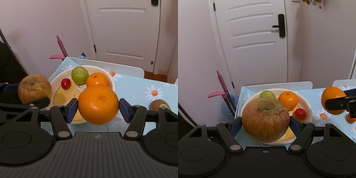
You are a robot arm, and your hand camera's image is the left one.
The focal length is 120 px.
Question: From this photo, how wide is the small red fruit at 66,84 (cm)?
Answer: About 3.2cm

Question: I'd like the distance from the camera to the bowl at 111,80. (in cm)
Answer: About 31.3cm

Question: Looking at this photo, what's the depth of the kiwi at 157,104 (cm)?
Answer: About 23.6cm

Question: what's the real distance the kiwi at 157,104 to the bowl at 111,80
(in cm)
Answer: About 13.8cm

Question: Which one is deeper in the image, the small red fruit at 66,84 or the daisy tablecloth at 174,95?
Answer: The small red fruit

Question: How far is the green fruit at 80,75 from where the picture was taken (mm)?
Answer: About 334mm

